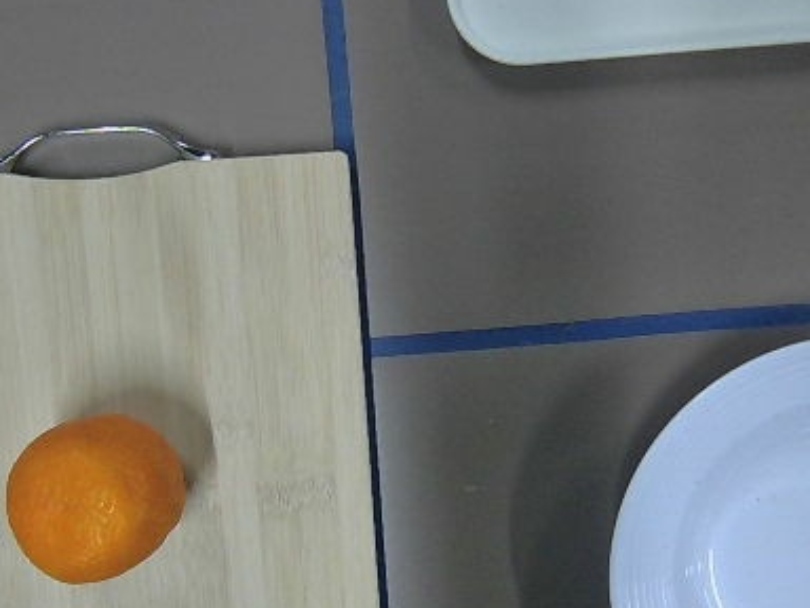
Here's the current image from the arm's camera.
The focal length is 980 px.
Does the orange at column 98, row 484 measure less than 4 cm from side to side? -> no
How far off is the orange at column 98, row 484 from whoever took this picture? Answer in centimetres. Digits only. -> 41.4
